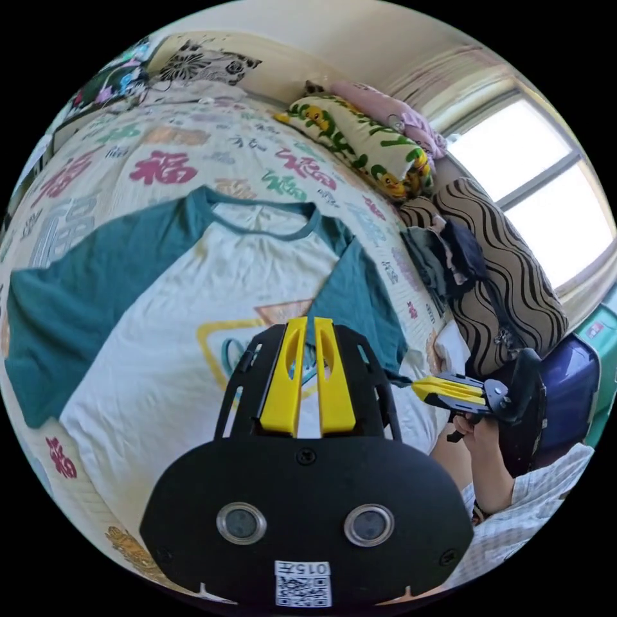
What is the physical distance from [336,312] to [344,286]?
6.5 cm

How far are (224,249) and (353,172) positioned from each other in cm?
109.4

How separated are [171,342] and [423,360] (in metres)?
0.58

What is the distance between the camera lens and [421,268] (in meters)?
0.73

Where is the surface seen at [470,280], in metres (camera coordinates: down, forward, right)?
(-0.175, 0.707, 0.822)

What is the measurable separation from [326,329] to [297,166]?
650 millimetres

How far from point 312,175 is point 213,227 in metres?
0.46

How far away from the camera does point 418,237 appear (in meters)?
0.76

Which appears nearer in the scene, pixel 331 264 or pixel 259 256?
pixel 259 256

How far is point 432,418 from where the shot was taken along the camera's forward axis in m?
0.40

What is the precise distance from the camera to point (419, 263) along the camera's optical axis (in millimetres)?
740

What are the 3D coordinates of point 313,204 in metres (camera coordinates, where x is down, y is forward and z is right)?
(-0.258, 0.378, 0.004)

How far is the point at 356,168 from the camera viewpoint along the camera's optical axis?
0.93m

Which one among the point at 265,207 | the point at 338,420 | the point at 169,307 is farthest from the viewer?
the point at 265,207

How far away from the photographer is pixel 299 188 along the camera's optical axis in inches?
17.10

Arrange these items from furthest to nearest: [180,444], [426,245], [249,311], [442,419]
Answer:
[426,245] → [442,419] → [249,311] → [180,444]

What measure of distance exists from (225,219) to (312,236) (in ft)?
0.58

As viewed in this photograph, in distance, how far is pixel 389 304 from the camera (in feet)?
1.35

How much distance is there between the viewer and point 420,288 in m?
0.67

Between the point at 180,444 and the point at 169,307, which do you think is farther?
the point at 169,307

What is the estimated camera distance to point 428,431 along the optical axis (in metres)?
0.37

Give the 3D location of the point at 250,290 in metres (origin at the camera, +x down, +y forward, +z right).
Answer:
(-0.034, 0.253, -0.088)

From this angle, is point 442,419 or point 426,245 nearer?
point 442,419
